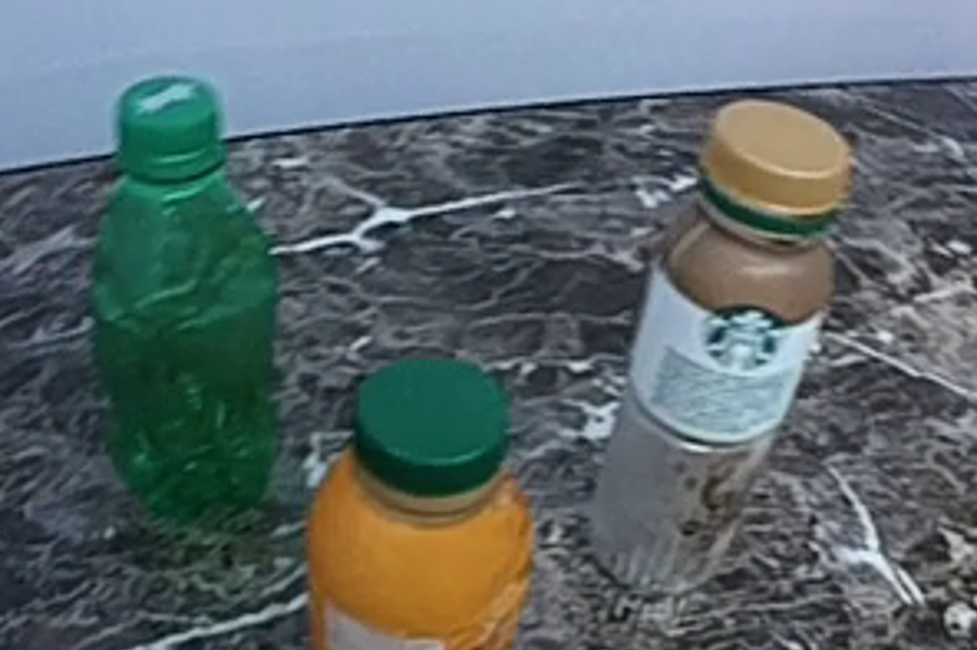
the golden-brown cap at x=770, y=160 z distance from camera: 28 centimeters
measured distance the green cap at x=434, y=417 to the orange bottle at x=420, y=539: 3 centimeters
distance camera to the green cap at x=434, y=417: 28 centimeters
